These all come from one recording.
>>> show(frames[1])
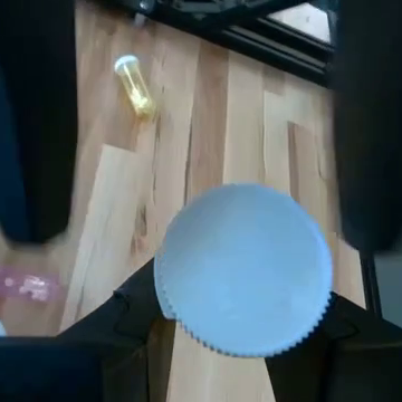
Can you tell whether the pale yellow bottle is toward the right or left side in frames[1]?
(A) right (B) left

(B)

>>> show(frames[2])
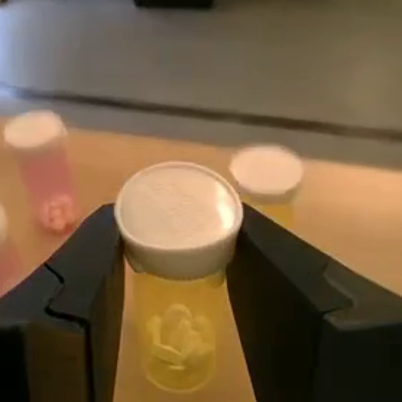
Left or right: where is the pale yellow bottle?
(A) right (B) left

(A)

